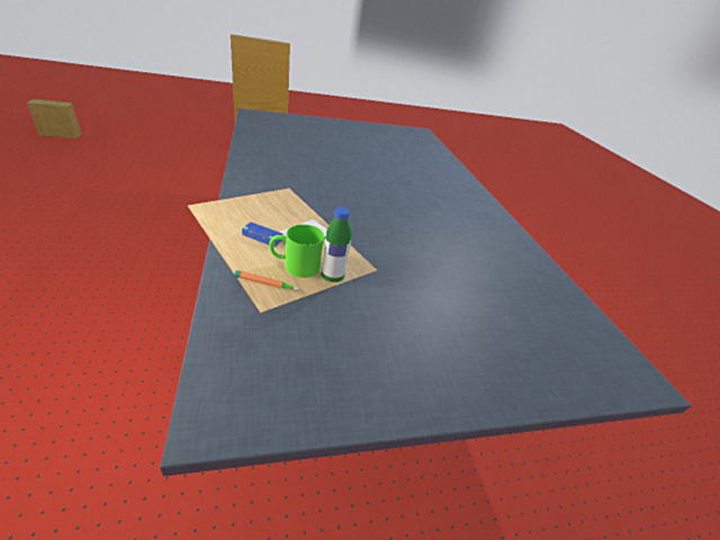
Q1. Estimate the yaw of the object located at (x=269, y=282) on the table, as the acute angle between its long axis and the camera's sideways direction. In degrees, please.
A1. about 11 deg

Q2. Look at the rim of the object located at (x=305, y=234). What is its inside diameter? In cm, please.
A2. about 8.0 cm

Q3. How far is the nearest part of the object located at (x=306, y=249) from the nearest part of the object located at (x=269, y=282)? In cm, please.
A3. about 4.0 cm

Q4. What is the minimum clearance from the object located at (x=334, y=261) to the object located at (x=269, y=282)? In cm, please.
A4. about 7.3 cm

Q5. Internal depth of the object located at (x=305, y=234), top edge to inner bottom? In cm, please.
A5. about 8.7 cm

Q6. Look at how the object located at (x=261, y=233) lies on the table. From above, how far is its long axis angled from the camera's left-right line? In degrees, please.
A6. about 21 deg

